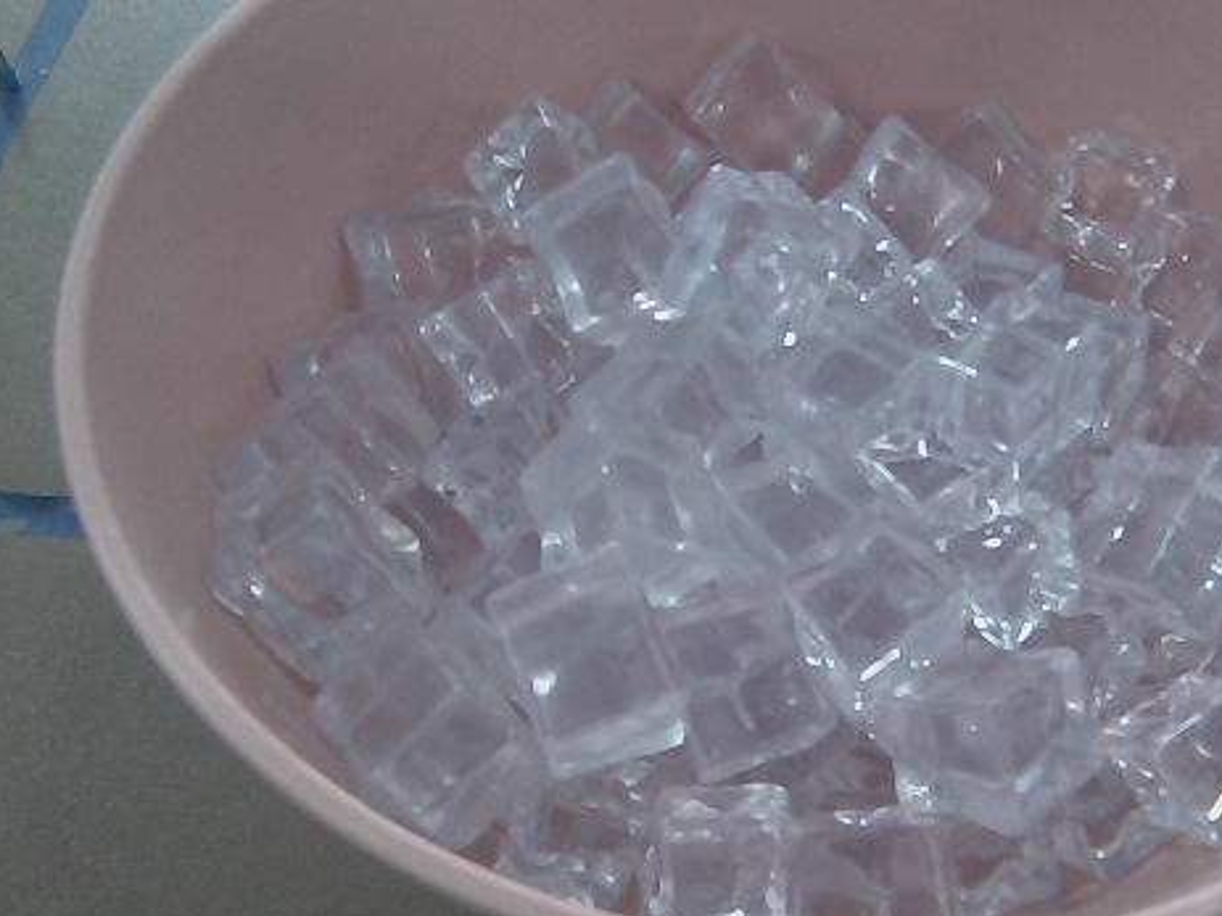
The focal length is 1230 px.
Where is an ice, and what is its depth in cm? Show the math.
Position in the image: (906, 183)
Edge pixels: (864, 151), (962, 232)
Span in pixels = sqrt((962 - 864)**2 + (232 - 151)**2) = 127 px
Real span ~ 2.5 cm
Depth = focal length * real span / span in pixels = 1230 * 2.5 / 127 = 24.2 cm
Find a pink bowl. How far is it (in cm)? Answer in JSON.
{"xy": [312, 112], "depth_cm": 20.8}
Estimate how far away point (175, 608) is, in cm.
14.8
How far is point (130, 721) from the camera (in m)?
0.233
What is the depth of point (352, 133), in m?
0.215
